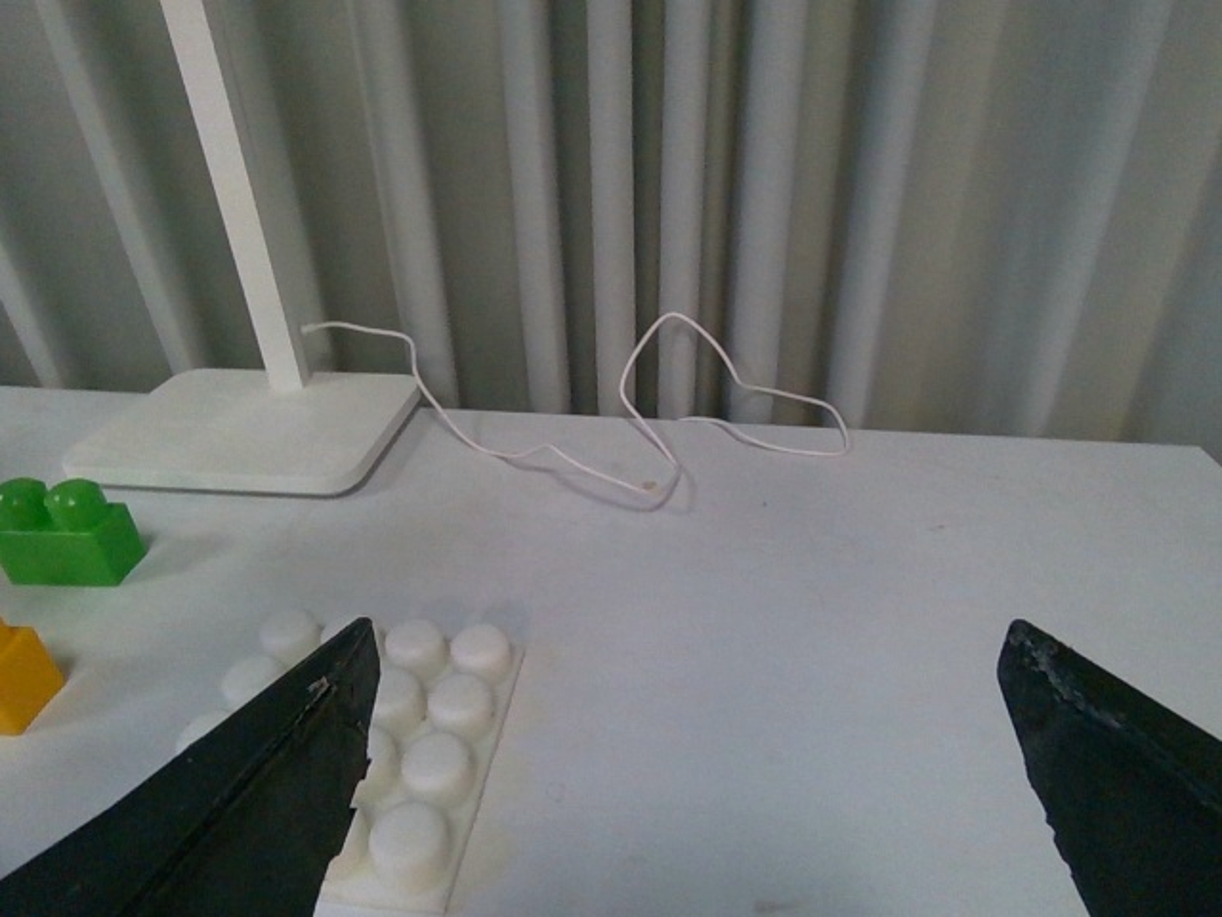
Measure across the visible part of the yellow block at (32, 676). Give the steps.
True span: about 4.2 cm
Edges: (32, 629), (32, 721)
Apparent span = 721 - 629 = 92 px
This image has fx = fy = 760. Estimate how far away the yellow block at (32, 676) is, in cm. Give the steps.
Distance = focal length * true span / apparent span = 760 * 4.2 / 92 = 34.7 cm
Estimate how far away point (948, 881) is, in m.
0.275
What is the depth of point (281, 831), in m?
0.076
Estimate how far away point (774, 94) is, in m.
0.477
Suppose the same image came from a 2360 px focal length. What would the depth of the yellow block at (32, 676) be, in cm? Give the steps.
Distance = focal length * true span / apparent span = 2360 * 4.2 / 92 = 107.7 cm
